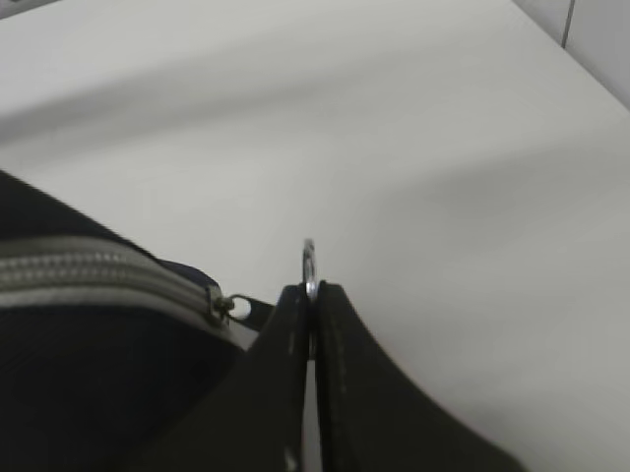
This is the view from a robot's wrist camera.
The spot at (x=289, y=36) or the spot at (x=559, y=279): which one is farther away from the camera? the spot at (x=289, y=36)
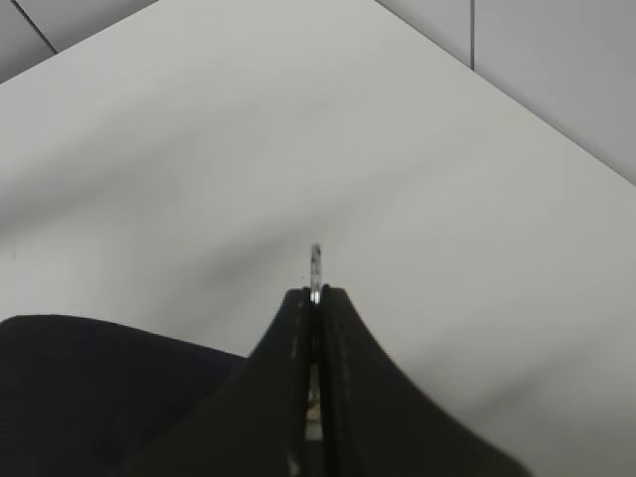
The spot at (x=353, y=51) or the spot at (x=98, y=269): which one is farther away from the camera? the spot at (x=353, y=51)
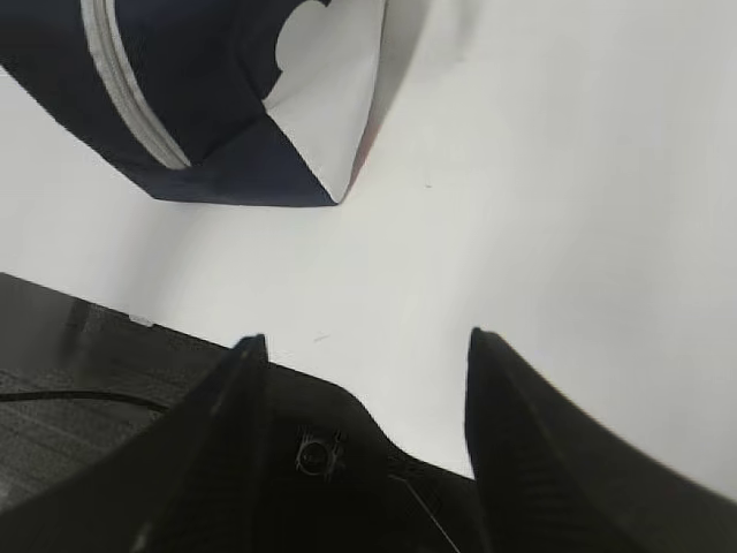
The spot at (x=218, y=101) or the spot at (x=42, y=418): which one is farther away from the camera? the spot at (x=42, y=418)
